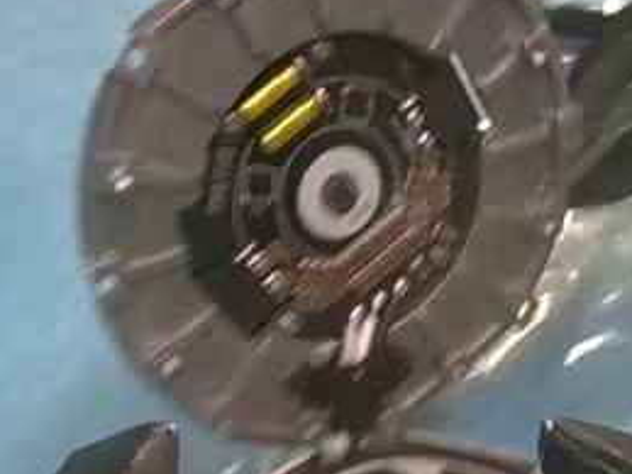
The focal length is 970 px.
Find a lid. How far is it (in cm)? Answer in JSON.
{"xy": [335, 123], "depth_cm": 14.1}
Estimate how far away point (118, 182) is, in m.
0.134
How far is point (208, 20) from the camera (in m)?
0.127
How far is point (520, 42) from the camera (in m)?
0.146
